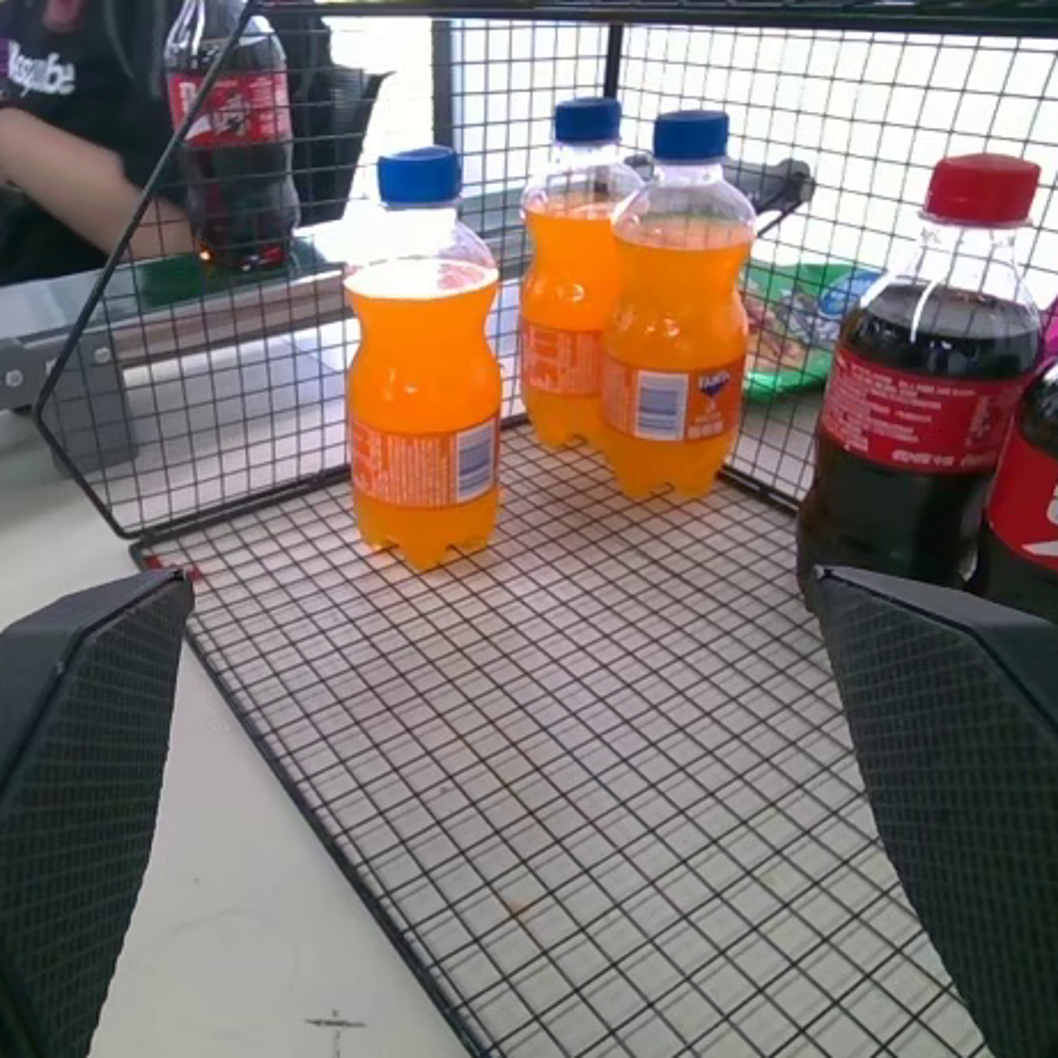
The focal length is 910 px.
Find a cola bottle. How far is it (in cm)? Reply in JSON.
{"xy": [235, 154], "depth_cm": 50.3}
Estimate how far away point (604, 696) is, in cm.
32.1
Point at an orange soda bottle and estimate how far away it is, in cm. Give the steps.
Location: (572, 196)
Opposite edges: (539, 437), (597, 97)
Size in pixels = √((597 - 539)² + (437 - 97)²) = 345 px
Real size ≈ 15.9 cm
Depth = focal length × real size / size in pixels = 910 × 15.9 / 345 = 41.9 cm
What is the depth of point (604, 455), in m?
0.43
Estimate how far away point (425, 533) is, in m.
0.37
